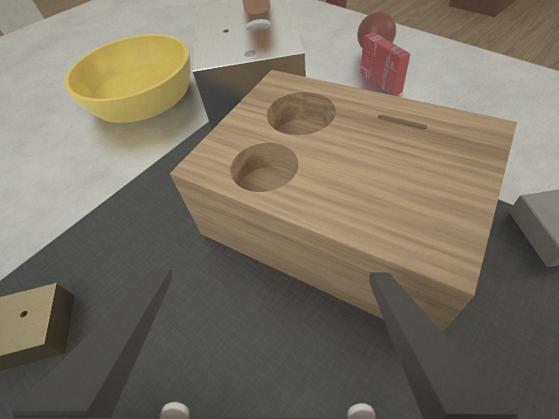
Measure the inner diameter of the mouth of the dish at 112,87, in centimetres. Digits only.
12
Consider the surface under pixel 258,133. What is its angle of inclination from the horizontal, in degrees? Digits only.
0
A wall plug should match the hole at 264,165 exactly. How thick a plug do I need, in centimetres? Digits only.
4
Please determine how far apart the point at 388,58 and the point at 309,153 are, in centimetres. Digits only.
17
